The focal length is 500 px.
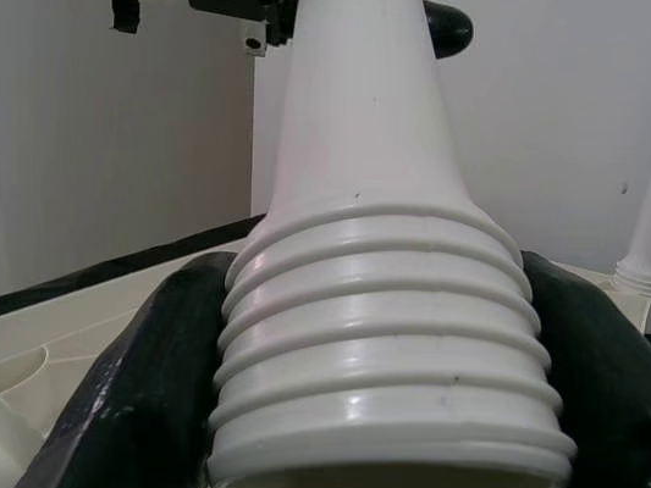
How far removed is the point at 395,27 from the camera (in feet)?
0.32

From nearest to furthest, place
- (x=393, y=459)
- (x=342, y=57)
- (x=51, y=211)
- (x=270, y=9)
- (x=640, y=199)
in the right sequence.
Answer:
(x=393, y=459), (x=342, y=57), (x=270, y=9), (x=640, y=199), (x=51, y=211)

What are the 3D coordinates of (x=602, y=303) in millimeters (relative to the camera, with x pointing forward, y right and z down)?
(69, 38, 8)

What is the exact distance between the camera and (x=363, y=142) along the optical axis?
0.241 ft

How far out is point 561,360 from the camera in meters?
0.07

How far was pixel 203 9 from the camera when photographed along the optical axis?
0.568 ft

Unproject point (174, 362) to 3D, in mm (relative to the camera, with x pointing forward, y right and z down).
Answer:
(62, -19, 15)

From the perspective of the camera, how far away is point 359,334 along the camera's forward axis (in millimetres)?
56

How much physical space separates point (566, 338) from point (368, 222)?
1.23 inches

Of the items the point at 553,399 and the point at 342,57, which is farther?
the point at 342,57

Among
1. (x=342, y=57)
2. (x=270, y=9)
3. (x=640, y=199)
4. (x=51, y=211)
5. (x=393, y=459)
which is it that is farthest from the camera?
(x=51, y=211)

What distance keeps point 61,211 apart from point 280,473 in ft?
2.74

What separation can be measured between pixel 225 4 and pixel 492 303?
151 mm

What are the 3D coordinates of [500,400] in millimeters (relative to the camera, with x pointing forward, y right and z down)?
(56, 20, 18)

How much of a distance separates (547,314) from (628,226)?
509 mm

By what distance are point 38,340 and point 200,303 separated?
30.1 centimetres

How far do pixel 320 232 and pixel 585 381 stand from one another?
0.126 feet

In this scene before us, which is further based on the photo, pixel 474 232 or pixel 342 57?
pixel 342 57

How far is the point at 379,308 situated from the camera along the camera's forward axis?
57 millimetres

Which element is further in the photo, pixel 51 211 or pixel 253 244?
pixel 51 211

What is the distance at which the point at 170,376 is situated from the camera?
60 mm

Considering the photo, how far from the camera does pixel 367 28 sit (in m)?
0.10

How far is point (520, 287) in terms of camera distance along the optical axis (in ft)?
0.22
